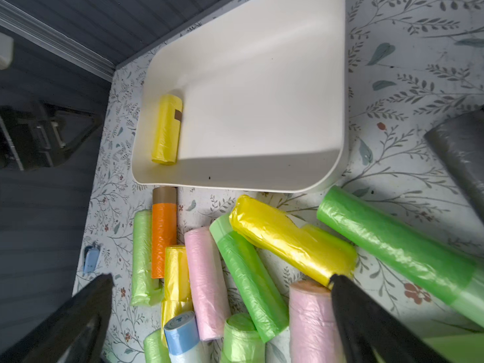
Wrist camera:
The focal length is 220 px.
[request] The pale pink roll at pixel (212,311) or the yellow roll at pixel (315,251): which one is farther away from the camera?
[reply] The pale pink roll is the more distant one.
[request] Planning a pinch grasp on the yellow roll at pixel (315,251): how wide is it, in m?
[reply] Roughly 0.047 metres.
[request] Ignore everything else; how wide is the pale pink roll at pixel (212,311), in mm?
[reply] Approximately 48 millimetres.
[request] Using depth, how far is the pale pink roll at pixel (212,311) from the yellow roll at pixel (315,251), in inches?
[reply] Roughly 6.3 inches in a straight line.
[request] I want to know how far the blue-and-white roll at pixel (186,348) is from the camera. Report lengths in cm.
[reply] Somewhere near 28.4 centimetres.
